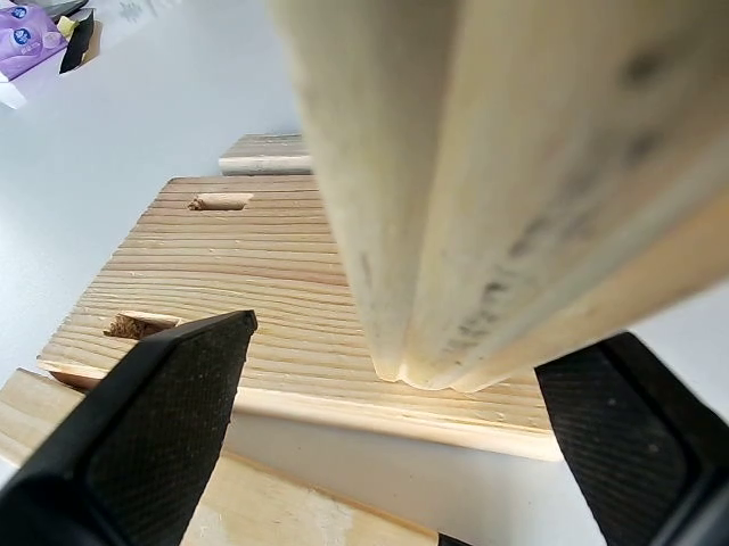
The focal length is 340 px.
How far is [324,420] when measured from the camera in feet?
0.469

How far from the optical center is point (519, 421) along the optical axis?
115mm

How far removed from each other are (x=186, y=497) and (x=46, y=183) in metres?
0.377

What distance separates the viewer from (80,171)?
1.009 feet

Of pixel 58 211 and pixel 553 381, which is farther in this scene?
pixel 58 211

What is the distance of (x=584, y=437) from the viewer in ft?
0.223

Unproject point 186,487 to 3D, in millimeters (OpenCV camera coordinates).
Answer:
(-36, 36, 66)

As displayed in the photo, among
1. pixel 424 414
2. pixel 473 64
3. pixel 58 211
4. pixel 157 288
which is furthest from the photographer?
pixel 58 211

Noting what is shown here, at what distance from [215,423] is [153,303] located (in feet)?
0.409

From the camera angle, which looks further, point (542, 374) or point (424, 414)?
point (424, 414)

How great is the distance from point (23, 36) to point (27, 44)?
0.011 meters

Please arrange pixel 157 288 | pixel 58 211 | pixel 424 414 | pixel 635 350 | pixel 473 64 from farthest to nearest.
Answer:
pixel 58 211 → pixel 157 288 → pixel 424 414 → pixel 635 350 → pixel 473 64

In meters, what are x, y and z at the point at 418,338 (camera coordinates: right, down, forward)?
(0.011, 0.011, 0.087)

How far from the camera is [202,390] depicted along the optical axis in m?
0.072

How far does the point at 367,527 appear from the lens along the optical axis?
0.109m

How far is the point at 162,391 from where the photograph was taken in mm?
61

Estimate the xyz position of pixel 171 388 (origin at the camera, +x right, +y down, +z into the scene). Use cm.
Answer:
(-3.7, 1.7, 6.3)

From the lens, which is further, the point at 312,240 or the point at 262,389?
the point at 312,240

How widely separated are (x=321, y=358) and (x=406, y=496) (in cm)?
6.0

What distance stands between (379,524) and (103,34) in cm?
78.0

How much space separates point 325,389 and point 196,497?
0.067 meters

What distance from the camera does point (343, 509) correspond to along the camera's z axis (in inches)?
4.45

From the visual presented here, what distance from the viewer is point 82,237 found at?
25.3cm
